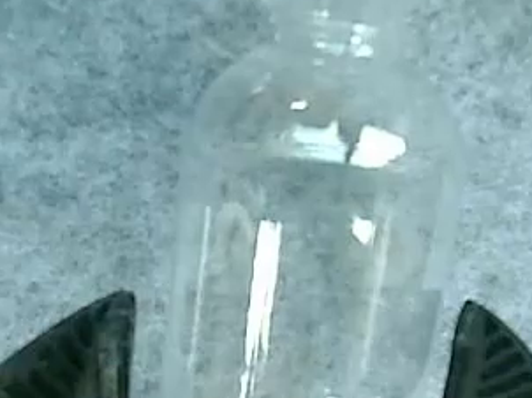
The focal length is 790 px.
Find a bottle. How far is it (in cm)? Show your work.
Pixel: (317, 210)
Edges: (177, 260), (440, 286)
Apparent size = sqrt((440 - 177)^2 + (286 - 260)^2) = 264 px
Real size ≈ 4.8 cm
Depth = focal length * real size / apparent size = 790 * 4.8 / 264 = 14.4 cm
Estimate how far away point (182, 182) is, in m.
0.136
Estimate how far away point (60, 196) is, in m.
0.135
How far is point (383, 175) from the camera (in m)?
0.137
